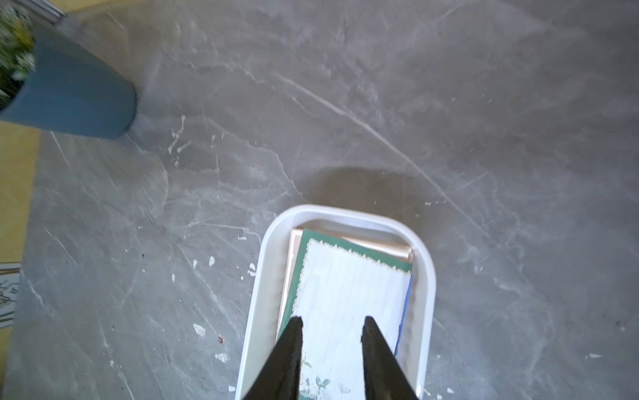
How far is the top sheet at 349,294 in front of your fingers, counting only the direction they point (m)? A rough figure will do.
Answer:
That'd be 0.09 m.
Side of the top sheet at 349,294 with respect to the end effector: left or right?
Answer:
Right, as far as I can tell.
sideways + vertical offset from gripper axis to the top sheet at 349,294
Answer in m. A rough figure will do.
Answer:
Move 0.02 m to the right and 0.08 m down.
